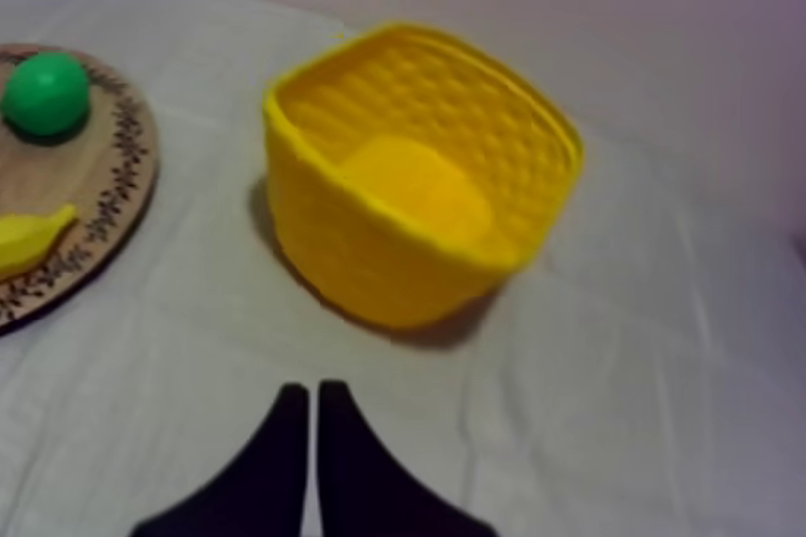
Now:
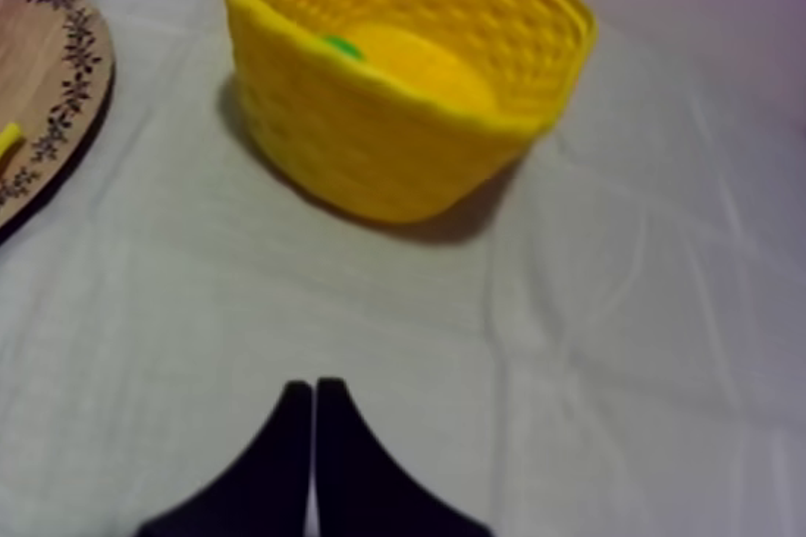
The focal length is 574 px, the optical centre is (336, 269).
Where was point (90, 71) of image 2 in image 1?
[137, 161]
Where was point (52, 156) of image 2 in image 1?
[102, 238]
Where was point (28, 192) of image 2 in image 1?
[81, 268]
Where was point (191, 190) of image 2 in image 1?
[221, 281]
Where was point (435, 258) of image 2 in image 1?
[423, 359]
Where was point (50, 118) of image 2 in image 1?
[101, 201]
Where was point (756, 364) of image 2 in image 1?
[710, 464]
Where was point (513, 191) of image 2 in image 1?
[499, 302]
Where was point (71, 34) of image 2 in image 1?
[119, 121]
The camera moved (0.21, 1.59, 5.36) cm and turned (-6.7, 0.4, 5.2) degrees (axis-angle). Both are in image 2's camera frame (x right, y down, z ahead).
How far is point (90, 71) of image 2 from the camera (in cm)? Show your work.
In image 1: (137, 161)
Lens distortion: too large to triangulate
Estimated depth ≈ 31.6 cm
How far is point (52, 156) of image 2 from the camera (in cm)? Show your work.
In image 1: (102, 238)
Lens distortion: too large to triangulate
Estimated depth ≈ 27.8 cm
